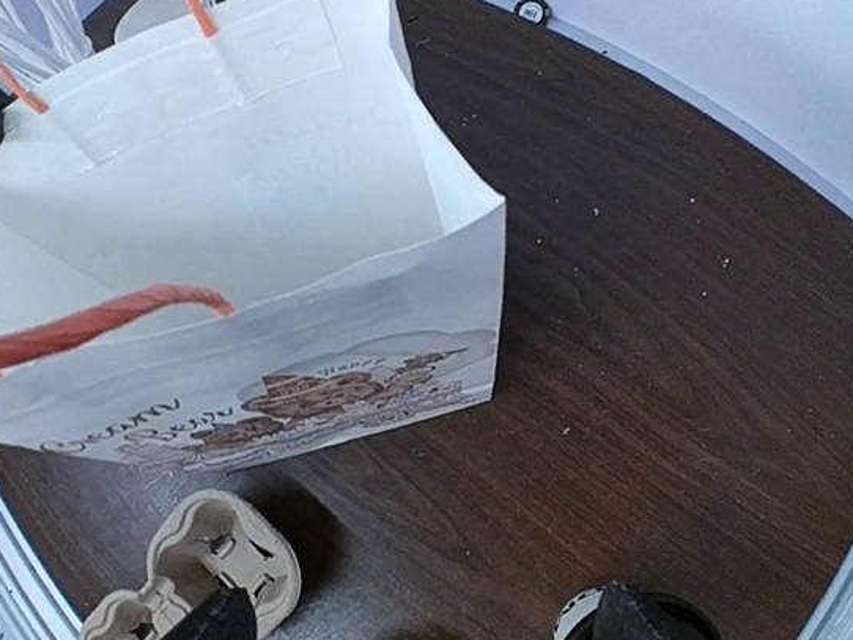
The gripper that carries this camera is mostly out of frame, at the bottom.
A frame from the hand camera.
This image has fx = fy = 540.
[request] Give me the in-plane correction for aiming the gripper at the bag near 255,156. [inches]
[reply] 2.6 inches to the left / 2.9 inches up
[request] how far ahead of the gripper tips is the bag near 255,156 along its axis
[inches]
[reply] 5.9 inches
